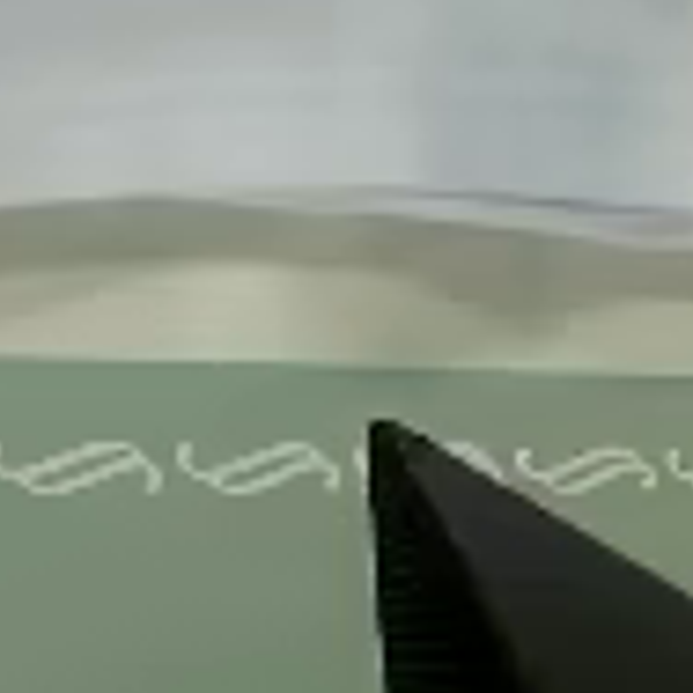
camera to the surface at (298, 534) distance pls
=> 31.7 centimeters, roughly.
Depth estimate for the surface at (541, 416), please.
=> Somewhere near 33.9 centimeters.
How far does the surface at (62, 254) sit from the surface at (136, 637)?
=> It comes to 6.7 centimeters.
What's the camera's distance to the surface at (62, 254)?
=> The surface at (62, 254) sits about 28.8 centimeters away.
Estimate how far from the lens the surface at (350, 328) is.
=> Depth: 31.7 centimeters.
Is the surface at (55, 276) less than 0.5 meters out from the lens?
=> yes
